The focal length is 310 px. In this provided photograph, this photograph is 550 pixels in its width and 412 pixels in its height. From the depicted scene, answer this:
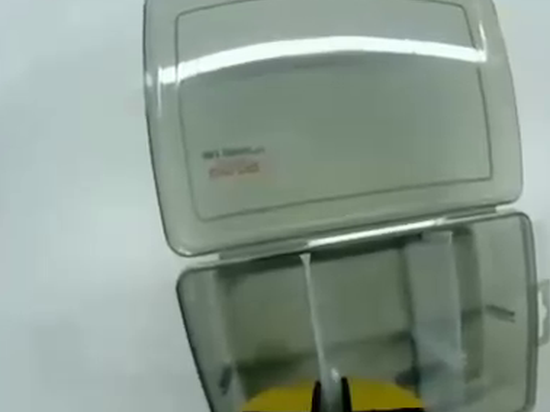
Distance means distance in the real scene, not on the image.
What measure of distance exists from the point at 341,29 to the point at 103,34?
0.186m

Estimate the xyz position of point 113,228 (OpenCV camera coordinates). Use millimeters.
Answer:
(-97, 10, 166)

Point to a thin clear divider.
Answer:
(312, 322)

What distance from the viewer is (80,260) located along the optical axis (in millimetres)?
164

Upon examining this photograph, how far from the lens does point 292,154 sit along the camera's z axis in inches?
4.91

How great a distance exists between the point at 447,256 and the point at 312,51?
0.131 metres

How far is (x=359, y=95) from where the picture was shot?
122 mm

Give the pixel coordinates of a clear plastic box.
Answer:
(502, 344)

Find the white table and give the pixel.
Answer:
[38,200]

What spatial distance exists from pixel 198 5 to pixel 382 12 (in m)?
0.080

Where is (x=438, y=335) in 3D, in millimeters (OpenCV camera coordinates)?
(95, 75, 150)

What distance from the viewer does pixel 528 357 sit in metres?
0.103

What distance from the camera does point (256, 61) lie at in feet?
0.392

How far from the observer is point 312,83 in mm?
122

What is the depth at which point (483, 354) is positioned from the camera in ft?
0.464

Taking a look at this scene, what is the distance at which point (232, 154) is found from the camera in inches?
4.89

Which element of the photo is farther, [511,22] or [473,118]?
[511,22]

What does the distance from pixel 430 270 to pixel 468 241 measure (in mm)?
31

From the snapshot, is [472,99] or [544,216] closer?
[472,99]

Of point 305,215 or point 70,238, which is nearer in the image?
point 305,215
